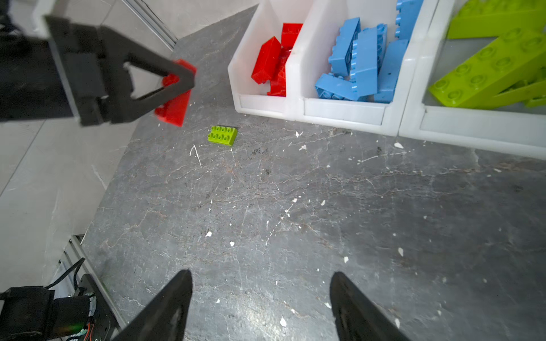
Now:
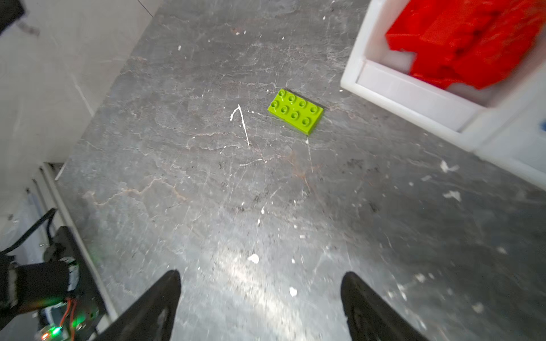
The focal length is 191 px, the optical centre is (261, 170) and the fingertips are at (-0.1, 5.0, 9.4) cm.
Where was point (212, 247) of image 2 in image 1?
[184, 239]
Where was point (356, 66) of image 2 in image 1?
[237, 99]
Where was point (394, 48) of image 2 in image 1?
[259, 83]
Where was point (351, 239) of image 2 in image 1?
[259, 195]
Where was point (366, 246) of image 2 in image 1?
[266, 195]
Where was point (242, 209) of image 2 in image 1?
[199, 206]
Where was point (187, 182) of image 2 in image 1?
[167, 204]
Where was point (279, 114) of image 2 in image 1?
[213, 139]
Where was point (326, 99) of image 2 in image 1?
[238, 122]
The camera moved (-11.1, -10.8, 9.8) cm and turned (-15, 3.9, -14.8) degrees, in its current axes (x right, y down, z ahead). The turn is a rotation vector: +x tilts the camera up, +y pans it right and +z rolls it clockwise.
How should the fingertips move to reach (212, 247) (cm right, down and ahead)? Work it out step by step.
Same point in image 1: (184, 239)
Lens distortion: small
With the camera's turn undone = (184, 239) rotated by (15, -3.9, 14.8) degrees = (164, 165)
Parallax in y = 165 - 247 = -82 px
Pixels from centre = 165 - 170 = -5 px
Depth = (focal length * move down - pixels from centre * move ahead) / parallax = (191 * (-10.8) - (-5) * 9.8) / (-82) = (-2062.8 - (-49)) / (-82) = -2013.8 / (-82) = 24.6 cm
Right of the camera ~ -6.3 cm
Down from the camera ~ 9.2 cm
From the fingertips = (right, down, depth) - fingertips = (-6.3, 9.2, 24.6) - (-0.1, 5.0, 9.4) = (-6.2, 4.2, 15.2) cm
Would closing now pinch that exact spot? no
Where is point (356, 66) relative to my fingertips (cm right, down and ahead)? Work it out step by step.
Same point in image 1: (237, 99)
Lens distortion: small
With the camera's turn undone = (237, 99) rotated by (15, -3.9, 14.8) degrees = (248, 27)
Parallax in x = 248 - 356 = -108 px
Pixels from centre = 248 - 261 = -13 px
Depth = (focal length * move right - pixels from centre * move ahead) / parallax = (191 * (-11.1) - (-13) * 9.8) / (-108) = (-2120.1 - (-127.4)) / (-108) = -1992.7 / (-108) = 18.5 cm
Right of the camera ~ 9.2 cm
Down from the camera ~ -9.6 cm
From the fingertips = (right, down, depth) - fingertips = (9.2, -9.6, 18.5) - (-0.1, 5.0, 9.4) = (9.3, -14.6, 9.1) cm
Would closing now pinch that exact spot? no
